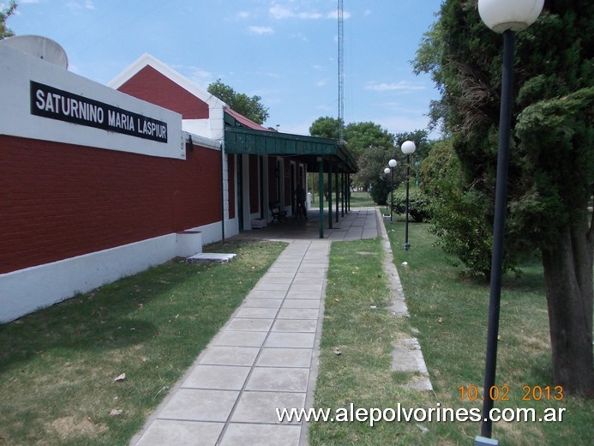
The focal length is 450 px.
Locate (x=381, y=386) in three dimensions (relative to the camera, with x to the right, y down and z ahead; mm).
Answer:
(693, 1348, 3678)

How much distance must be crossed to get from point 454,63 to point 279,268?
592 centimetres

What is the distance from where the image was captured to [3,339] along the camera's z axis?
4609 millimetres

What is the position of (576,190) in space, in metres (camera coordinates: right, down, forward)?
(2.06, -0.24, 3.29)

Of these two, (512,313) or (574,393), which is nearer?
(574,393)

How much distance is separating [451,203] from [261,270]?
3.73 meters

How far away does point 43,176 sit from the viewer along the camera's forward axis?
19.1ft

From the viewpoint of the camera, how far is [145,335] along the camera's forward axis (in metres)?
4.84

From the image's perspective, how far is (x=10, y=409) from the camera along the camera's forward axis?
10.6ft

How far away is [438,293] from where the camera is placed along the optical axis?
700 cm

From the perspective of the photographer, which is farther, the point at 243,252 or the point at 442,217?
the point at 243,252

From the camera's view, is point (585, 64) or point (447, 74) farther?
point (447, 74)

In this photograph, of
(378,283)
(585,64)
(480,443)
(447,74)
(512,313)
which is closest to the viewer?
(480,443)

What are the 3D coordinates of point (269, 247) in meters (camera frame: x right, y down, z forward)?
(-0.72, 0.64, 11.65)

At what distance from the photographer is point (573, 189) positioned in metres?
3.30

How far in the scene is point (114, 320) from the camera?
536 centimetres

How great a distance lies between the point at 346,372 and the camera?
394cm

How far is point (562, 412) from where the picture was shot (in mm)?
3314

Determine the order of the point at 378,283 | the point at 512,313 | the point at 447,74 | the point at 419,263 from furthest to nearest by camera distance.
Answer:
the point at 419,263 > the point at 378,283 > the point at 512,313 > the point at 447,74

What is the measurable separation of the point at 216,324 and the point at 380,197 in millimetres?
34838

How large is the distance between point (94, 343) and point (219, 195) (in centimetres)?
877

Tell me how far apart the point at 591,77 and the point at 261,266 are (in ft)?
22.2

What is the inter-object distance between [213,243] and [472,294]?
7439 millimetres
